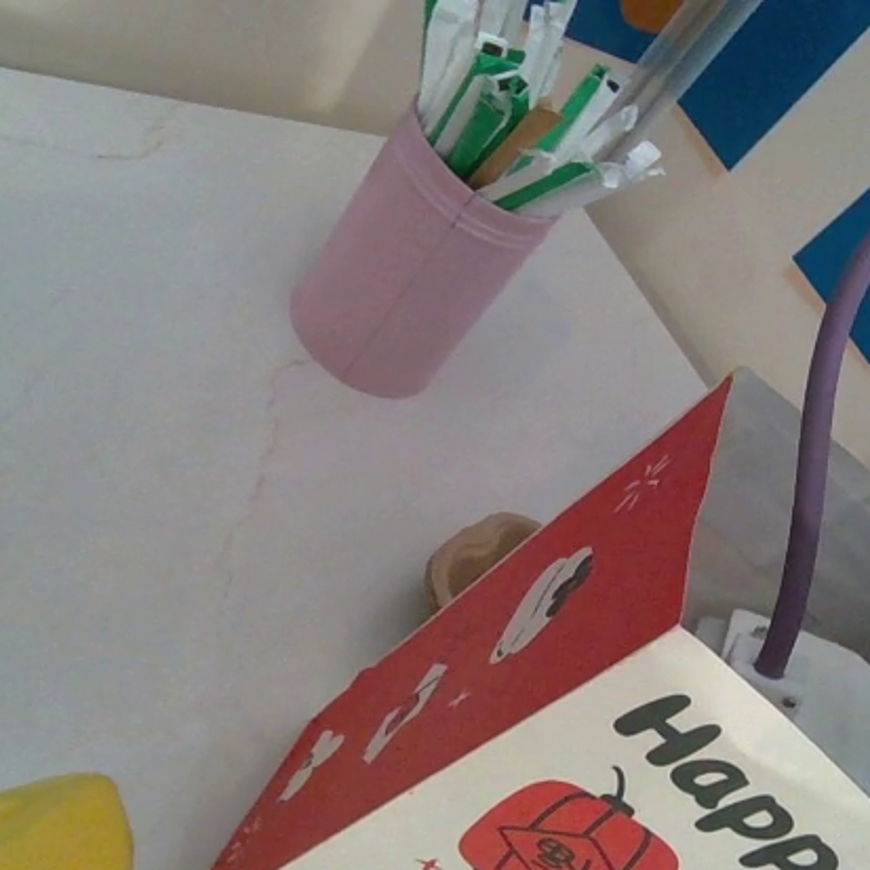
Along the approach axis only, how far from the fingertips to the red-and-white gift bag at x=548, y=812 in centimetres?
7.2 cm more.
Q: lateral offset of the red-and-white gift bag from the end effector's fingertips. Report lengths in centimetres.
For the red-and-white gift bag: 0.4 cm right.
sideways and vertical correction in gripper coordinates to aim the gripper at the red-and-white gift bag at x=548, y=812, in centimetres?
You'd move 0.4 cm right and 7.5 cm down.
